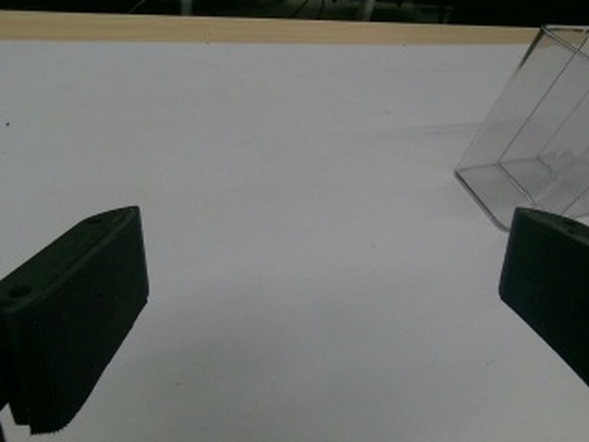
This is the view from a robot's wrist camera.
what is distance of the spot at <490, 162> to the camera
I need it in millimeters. 248 millimeters.
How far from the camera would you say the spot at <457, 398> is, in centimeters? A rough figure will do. 17 centimeters.
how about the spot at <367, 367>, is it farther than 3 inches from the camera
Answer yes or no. Yes.
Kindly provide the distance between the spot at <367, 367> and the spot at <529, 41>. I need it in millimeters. 537 millimeters.
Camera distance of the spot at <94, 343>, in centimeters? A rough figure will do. 7 centimeters.
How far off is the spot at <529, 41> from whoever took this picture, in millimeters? 522 millimeters.
